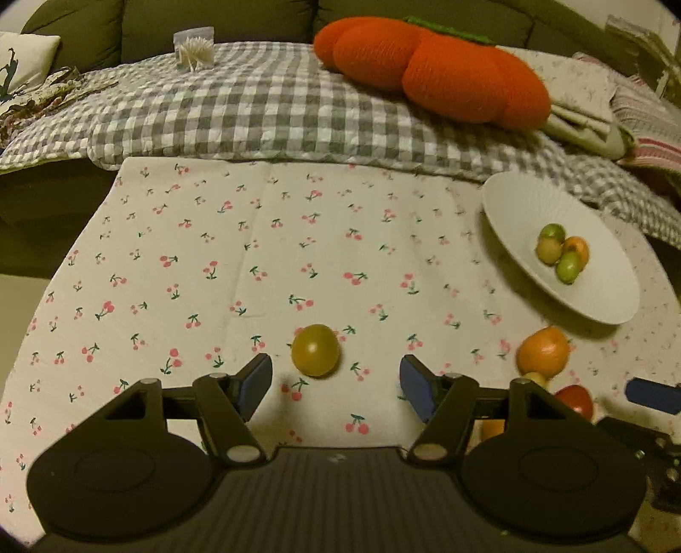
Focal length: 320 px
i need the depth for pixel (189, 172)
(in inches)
Approximately 11.8 in.
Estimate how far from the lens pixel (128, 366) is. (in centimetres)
Approximately 17.1 cm.
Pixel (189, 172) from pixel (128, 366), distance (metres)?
Roughly 0.218 m.
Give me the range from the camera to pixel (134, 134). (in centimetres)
Somewhere near 28.9 cm.
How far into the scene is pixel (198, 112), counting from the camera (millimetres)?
It's about 296 mm away.
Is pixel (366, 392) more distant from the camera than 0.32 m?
No.
